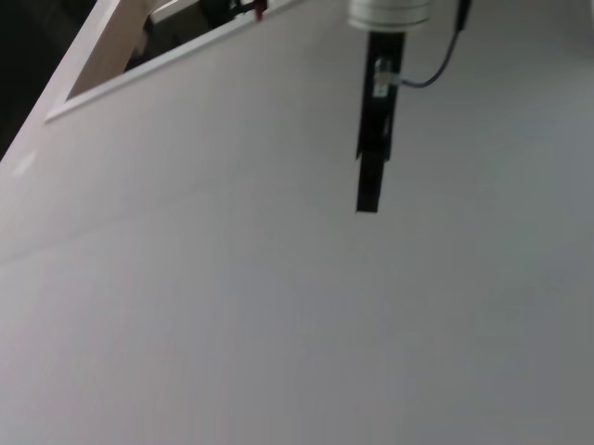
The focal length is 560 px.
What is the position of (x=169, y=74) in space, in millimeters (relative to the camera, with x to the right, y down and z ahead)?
(-131, -163, 615)

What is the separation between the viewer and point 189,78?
586 millimetres

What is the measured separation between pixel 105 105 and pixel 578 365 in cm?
54.9

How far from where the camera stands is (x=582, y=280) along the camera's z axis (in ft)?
0.90

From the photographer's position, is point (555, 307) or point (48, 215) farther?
point (48, 215)

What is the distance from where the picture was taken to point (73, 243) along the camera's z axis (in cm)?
49.6

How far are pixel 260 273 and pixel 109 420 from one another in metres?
0.13

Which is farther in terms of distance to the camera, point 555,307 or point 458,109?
point 458,109

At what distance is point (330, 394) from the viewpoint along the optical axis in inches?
11.68

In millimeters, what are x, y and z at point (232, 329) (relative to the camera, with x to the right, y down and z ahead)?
(-36, 66, 354)

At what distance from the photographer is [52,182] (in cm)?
58.3

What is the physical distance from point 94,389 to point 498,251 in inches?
10.60

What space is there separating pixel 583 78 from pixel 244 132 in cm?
25.5

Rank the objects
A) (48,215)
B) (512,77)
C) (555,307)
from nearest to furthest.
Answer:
(555,307) → (512,77) → (48,215)

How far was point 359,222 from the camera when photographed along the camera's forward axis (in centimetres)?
35.9

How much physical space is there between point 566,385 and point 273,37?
0.42 meters

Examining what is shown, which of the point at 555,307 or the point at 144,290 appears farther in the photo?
the point at 144,290

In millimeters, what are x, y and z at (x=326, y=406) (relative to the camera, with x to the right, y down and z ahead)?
(18, 94, 294)

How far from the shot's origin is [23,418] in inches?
15.42

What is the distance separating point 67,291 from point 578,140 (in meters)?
0.38

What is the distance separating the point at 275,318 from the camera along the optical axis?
34.4cm

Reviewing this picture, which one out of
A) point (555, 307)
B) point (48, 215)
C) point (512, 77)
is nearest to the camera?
point (555, 307)

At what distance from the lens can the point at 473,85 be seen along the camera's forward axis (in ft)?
1.28
